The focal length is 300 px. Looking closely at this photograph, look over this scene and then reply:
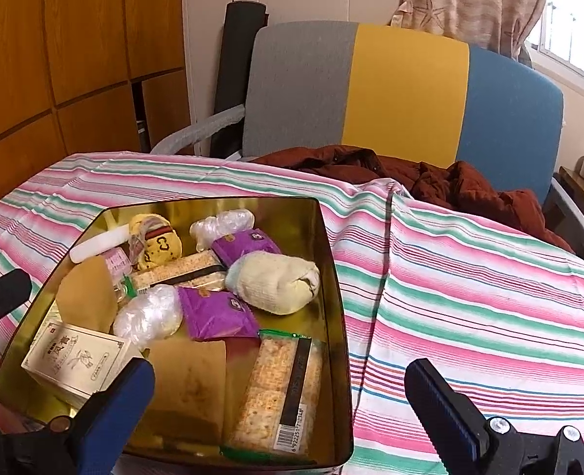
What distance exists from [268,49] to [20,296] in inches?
43.42

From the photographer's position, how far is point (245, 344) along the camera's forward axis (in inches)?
9.00

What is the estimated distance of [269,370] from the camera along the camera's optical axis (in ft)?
0.646

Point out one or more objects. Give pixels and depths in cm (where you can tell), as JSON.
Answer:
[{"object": "gold tin", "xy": [336, 320], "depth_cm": 21.2}, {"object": "counter", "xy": [500, 281], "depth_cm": 32.4}, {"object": "dark red garment", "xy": [427, 178], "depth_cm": 74.3}, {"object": "clear-wrapped cracker pack", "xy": [280, 394]}, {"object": "rolled cream sock", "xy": [275, 286], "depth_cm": 24.7}, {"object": "crumpled clear bag", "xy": [148, 315]}]

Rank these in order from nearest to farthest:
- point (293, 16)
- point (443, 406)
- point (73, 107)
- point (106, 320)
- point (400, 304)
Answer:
point (443, 406), point (106, 320), point (400, 304), point (73, 107), point (293, 16)

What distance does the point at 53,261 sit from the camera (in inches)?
12.87

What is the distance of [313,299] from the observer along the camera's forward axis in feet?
0.920

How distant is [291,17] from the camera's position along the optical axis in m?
1.014

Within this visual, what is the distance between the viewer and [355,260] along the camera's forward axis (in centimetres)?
33.1

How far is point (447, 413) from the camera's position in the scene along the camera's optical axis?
0.070 metres

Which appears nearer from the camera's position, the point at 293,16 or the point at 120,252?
the point at 120,252

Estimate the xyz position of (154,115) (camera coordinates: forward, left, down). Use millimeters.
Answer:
(1197, 614, -576)

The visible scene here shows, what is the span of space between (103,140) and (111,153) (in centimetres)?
43.3

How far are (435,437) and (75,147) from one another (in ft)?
3.951

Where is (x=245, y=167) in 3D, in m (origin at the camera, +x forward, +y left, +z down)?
(0.546, 0.085, -0.132)

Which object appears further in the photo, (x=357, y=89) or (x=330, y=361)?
(x=357, y=89)

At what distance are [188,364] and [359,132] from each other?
2.982ft

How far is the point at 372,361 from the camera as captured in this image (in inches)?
8.95
